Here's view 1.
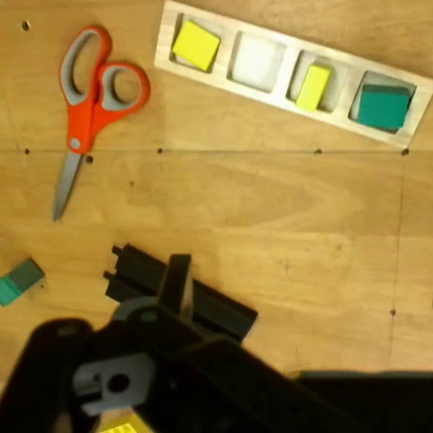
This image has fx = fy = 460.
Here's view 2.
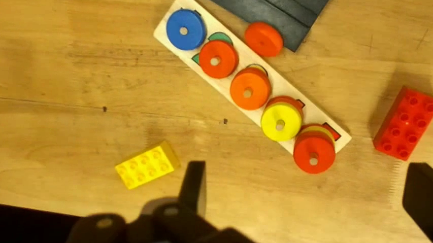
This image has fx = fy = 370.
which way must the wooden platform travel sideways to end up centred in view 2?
right

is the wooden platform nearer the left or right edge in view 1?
right

